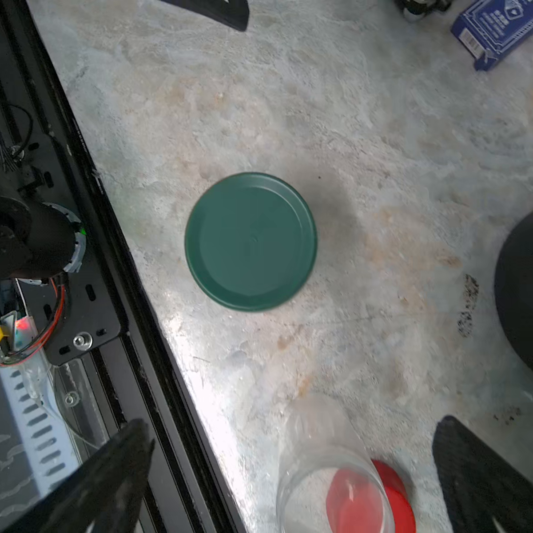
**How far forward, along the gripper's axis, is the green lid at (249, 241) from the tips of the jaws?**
0.107 m

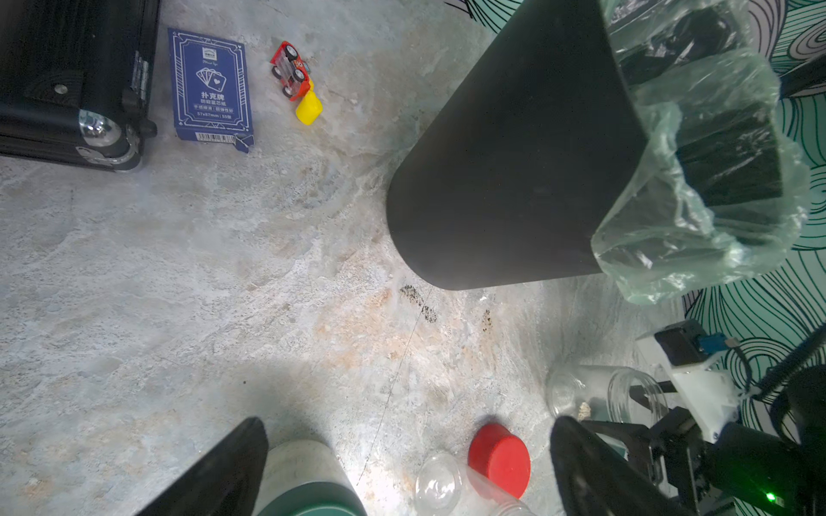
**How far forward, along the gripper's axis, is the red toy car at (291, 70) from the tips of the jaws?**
0.282 m

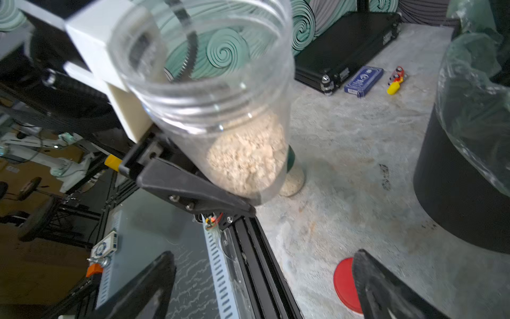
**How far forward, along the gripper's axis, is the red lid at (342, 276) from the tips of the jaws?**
0.118 m

